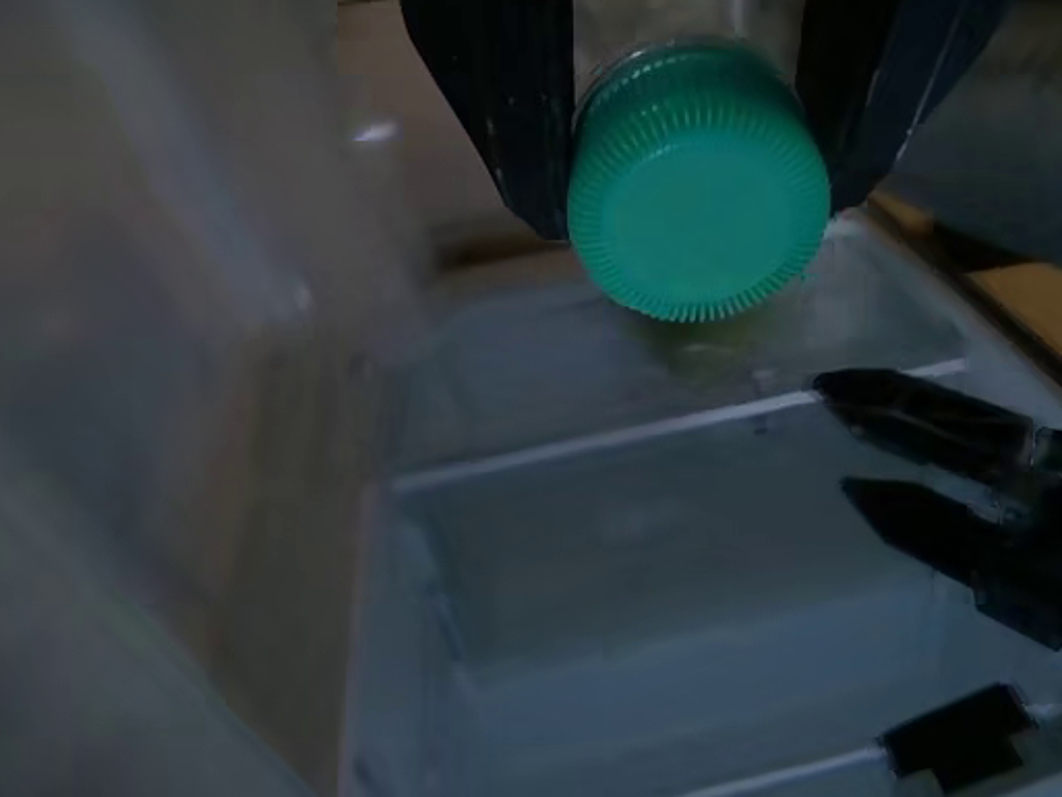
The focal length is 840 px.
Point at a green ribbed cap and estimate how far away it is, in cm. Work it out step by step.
Pixel: (698, 208)
Edge pixels: (698, 42), (698, 321)
Size in the image = 321 - 42 = 279 px
True size: about 3.2 cm
Depth = focal length * true size / size in the image = 840 * 3.2 / 279 = 9.6 cm
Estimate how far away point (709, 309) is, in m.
0.099
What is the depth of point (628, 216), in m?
0.088
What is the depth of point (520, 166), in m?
0.088
